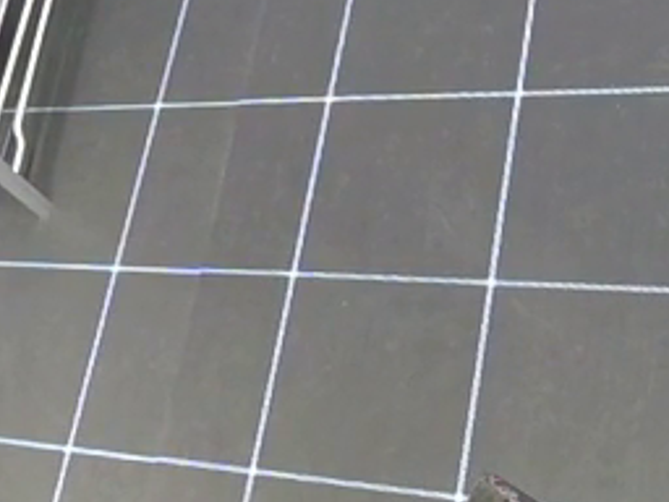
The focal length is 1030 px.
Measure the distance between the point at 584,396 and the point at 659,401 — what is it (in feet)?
0.107

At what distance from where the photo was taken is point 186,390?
0.535 m

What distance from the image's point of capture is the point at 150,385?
0.543m

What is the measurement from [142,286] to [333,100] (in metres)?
0.150

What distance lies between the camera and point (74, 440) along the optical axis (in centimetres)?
54.1

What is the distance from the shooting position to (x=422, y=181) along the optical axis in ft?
1.810

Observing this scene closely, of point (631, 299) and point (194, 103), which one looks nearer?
point (631, 299)

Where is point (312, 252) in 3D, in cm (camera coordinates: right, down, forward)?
(-1.3, 0.2, 55.2)

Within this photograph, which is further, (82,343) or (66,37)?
(66,37)

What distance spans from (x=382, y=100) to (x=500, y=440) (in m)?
0.205

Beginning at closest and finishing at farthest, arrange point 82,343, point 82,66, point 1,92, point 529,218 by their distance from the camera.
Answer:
point 529,218 → point 82,343 → point 1,92 → point 82,66

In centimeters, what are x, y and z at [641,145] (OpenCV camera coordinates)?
(14.9, -5.0, 52.7)

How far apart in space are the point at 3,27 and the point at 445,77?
0.304 metres

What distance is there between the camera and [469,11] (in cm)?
59.2

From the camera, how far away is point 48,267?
597mm

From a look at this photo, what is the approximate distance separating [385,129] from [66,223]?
197 mm

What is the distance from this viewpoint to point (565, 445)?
1.541ft

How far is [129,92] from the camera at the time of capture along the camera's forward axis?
0.638 metres

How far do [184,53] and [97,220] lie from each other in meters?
0.119

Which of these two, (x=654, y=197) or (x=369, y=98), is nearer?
(x=654, y=197)

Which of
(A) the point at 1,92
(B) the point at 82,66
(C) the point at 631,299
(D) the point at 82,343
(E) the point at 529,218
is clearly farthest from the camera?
(B) the point at 82,66

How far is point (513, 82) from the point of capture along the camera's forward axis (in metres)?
0.563

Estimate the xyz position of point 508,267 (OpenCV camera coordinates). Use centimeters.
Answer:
(8.4, 1.0, 51.7)
